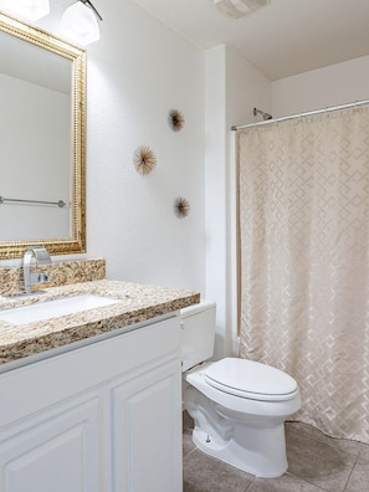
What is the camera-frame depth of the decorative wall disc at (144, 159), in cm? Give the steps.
Opposite edges: (144, 145), (144, 175)
Real size across the view ≈ 15.6 cm
Size in the image = 175 − 145 = 30 px
Focal length ≈ 350 px
Distance = focal length × real size / size in the image = 350 × 15.6 / 30 = 182.0 cm
